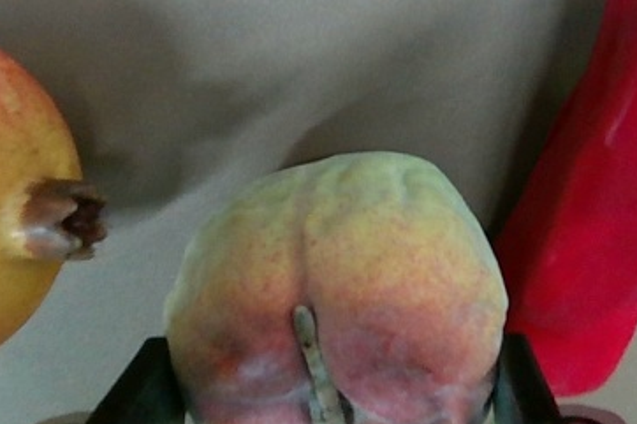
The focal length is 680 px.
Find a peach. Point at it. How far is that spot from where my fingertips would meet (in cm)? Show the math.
Where the fingertips would meet: pixel (337, 359), depth ~ 16.4 cm
Peach: pixel (336, 303), depth ~ 12.7 cm
Forward = object depth - fingertip depth = 12.7 - 16.4 = -3.7 cm
Right of the fingertips ~ 0.2 cm
Down from the fingertips ~ -2.4 cm
Distance = sqrt(forward**2 + right**2 + down**2) = sqrt((-3.7)**2 + 0.2**2 + (-2.4)**2) = 4.4 cm
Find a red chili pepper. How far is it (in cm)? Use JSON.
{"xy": [622, 171], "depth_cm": 14.2}
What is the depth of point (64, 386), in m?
0.20
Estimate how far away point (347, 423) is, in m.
0.13
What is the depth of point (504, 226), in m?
0.18
